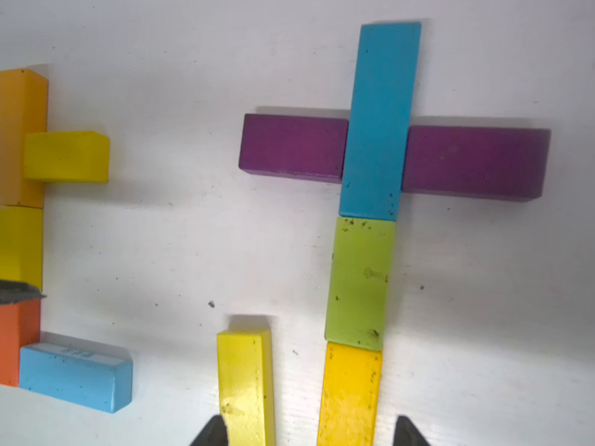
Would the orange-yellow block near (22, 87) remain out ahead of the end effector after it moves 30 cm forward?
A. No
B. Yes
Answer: A
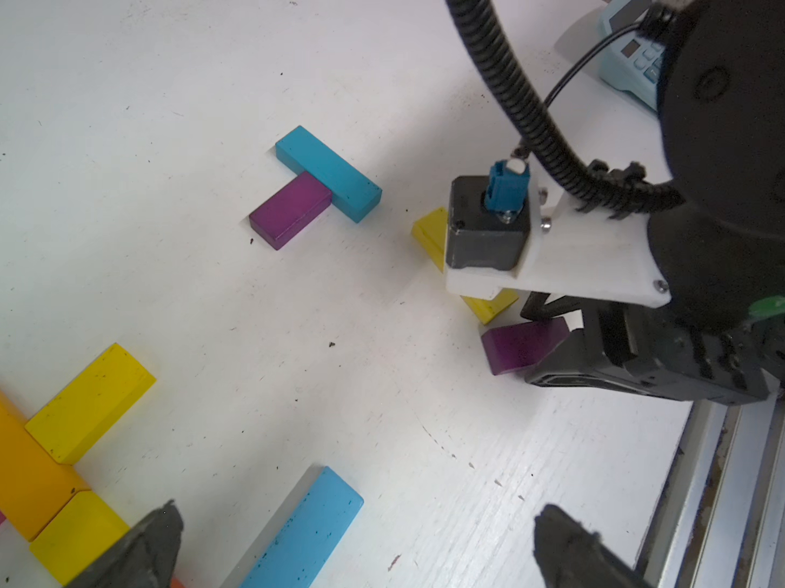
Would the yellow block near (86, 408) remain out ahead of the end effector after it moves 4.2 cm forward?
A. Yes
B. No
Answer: A
